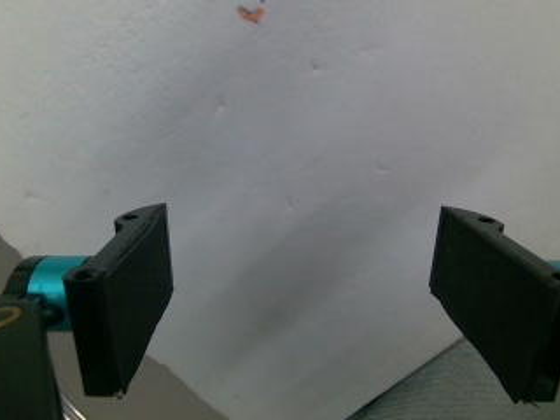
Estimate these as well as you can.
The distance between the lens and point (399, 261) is fifteen centimetres.
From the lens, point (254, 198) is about fourteen centimetres away.
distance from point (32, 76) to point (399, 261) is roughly fifteen centimetres
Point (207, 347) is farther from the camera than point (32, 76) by two centimetres.
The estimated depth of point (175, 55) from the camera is thirteen centimetres.
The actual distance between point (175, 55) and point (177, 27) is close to one centimetre.
